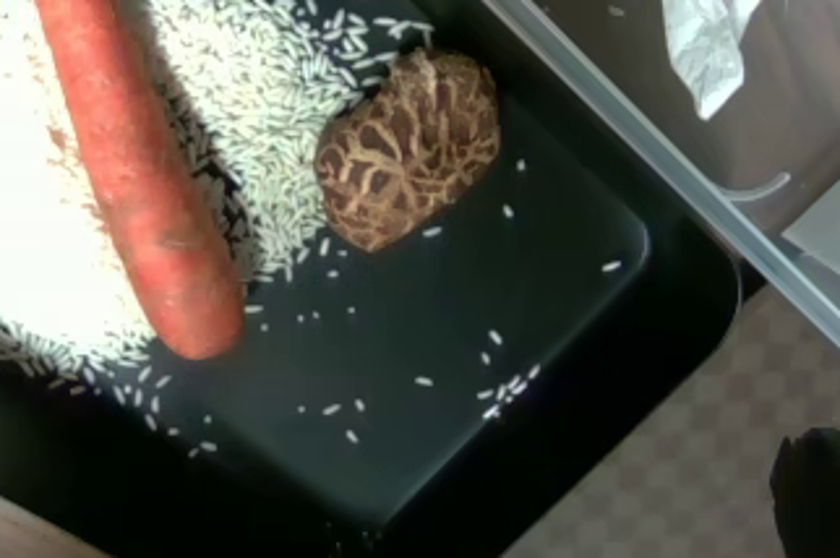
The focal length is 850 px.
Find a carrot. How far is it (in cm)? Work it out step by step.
Position in the image: (168, 241)
Edges: (80, 135), (161, 99)
Size in pixels = sqrt((161 - 80)^2 + (135 - 99)^2) = 89 px
Real size ≈ 2.3 cm
Depth = focal length * real size / size in pixels = 850 * 2.3 / 89 = 22.0 cm
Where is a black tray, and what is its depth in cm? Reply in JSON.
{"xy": [324, 533], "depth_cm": 30.9}
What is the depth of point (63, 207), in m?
0.249
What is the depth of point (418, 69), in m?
0.239
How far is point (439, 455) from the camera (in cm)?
30.7
